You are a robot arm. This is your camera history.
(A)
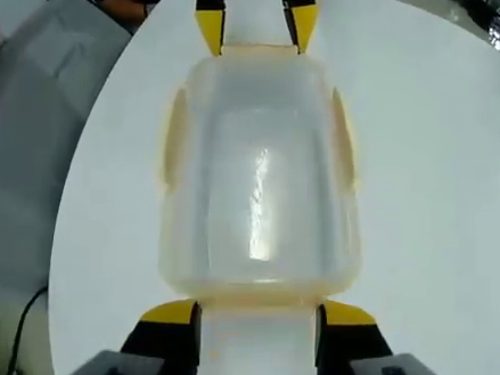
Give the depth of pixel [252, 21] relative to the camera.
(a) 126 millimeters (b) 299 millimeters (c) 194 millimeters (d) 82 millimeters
b
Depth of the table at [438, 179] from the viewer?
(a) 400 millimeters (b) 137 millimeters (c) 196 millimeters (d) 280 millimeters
c
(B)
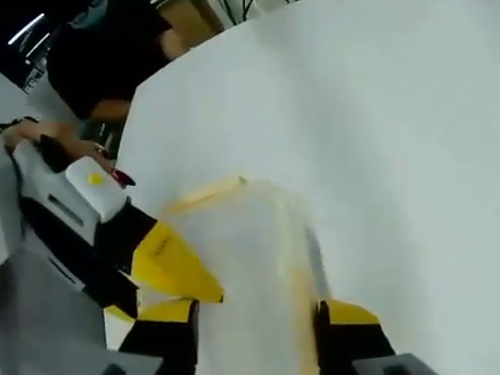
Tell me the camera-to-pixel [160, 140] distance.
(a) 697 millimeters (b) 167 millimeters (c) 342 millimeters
c
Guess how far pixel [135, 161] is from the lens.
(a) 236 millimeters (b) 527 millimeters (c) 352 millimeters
c
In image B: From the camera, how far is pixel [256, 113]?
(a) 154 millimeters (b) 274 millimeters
b
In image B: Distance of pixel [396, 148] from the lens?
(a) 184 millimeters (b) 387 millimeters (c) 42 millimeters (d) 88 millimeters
a
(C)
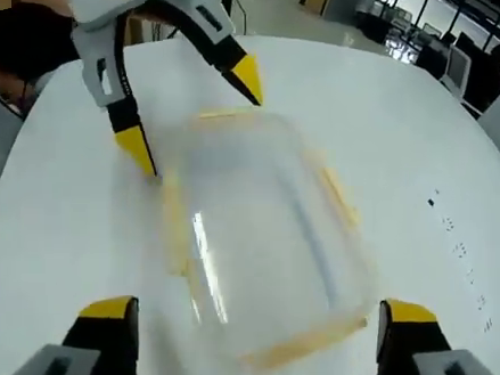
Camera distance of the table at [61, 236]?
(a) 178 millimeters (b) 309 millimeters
a
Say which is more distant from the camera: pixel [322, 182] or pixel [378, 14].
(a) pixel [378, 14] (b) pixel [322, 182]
a
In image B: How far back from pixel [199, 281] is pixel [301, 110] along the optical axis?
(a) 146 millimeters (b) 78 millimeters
a
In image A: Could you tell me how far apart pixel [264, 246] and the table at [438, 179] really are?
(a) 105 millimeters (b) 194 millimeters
b
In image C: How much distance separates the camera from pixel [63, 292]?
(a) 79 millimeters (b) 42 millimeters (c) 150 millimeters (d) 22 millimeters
c
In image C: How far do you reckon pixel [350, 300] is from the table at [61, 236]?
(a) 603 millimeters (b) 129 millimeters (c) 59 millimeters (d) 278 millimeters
d
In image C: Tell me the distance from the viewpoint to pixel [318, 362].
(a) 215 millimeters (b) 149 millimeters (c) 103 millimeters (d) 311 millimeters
b
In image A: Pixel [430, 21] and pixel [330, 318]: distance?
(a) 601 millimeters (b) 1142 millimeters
a
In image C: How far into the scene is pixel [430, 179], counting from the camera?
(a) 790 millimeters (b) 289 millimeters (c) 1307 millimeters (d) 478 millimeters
b
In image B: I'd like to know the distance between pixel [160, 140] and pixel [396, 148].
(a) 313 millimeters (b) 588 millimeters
a
